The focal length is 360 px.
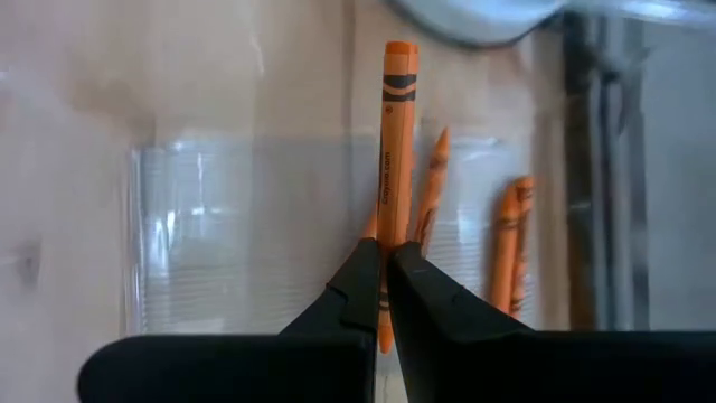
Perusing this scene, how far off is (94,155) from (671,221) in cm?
32.1

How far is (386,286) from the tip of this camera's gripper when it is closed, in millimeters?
12

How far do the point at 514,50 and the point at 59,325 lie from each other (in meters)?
0.272

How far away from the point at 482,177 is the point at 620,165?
84 mm

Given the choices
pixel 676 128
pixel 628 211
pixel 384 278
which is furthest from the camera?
pixel 676 128

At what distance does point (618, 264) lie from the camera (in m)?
0.206

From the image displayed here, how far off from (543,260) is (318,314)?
190mm

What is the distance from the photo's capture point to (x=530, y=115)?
21.8cm

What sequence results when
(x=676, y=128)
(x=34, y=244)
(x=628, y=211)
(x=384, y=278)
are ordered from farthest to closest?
(x=676, y=128), (x=628, y=211), (x=34, y=244), (x=384, y=278)

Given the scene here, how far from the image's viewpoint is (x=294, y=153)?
0.183 metres

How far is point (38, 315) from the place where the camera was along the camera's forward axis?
0.500ft

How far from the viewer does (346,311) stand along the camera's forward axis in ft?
0.212

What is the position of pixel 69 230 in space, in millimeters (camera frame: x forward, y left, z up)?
(157, 124, -14)

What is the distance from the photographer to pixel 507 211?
19.9 cm

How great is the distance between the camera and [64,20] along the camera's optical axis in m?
0.162

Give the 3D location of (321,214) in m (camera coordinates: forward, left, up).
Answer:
(0.184, 0.017, -0.008)

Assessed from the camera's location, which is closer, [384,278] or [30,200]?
[384,278]

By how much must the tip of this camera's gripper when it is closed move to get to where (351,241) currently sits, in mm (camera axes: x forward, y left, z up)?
(77, 12, -3)

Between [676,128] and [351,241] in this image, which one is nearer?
[351,241]

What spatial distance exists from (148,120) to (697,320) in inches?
13.35

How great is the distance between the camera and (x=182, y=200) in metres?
0.169

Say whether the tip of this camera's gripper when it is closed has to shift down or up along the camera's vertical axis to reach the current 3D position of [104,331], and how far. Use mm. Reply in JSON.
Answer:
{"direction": "down", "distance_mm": 40}

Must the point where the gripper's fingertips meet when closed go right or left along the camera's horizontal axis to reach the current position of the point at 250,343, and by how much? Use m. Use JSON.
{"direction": "left", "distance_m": 0.021}

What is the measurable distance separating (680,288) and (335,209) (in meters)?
0.221

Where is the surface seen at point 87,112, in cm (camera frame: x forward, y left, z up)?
(16.2, 12.0, 3.9)

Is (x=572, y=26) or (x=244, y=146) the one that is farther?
(x=572, y=26)

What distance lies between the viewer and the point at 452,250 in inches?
7.84
